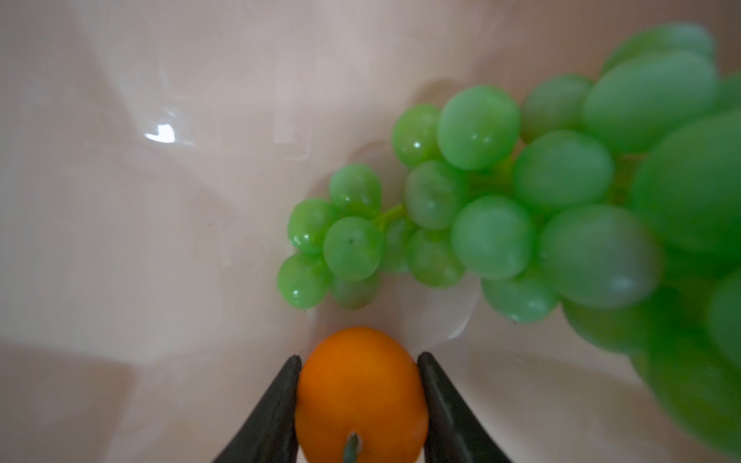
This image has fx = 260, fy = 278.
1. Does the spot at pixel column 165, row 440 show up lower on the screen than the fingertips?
yes
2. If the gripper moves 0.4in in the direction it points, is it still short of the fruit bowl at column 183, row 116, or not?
yes
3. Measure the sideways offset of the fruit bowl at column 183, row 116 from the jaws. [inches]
left by 2.2in
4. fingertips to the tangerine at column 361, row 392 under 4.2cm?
yes
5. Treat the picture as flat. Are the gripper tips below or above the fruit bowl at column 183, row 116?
below
